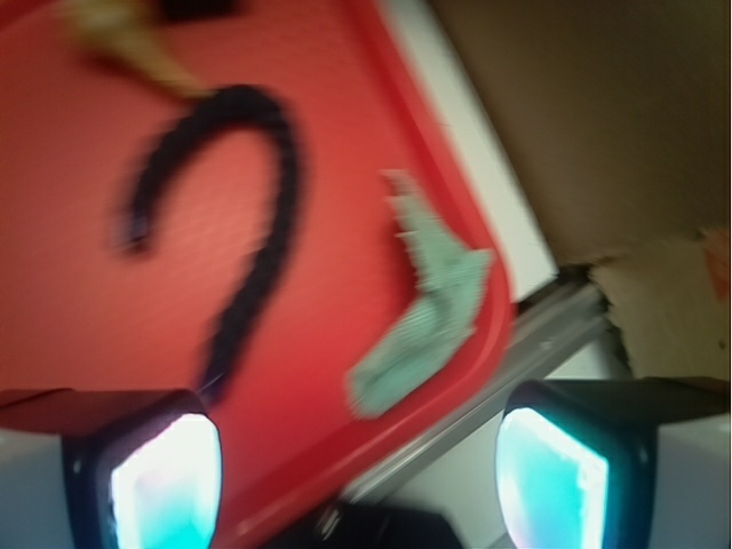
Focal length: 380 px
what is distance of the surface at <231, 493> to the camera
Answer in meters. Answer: Approximately 0.163 m.
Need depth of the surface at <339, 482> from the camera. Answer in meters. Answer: Approximately 0.163 m.
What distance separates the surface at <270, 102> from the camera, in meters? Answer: Approximately 0.178 m.
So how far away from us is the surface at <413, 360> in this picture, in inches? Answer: Approximately 6.9 in.
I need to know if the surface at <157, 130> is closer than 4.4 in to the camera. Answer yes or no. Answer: No.
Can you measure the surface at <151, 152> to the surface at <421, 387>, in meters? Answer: Approximately 0.165 m.
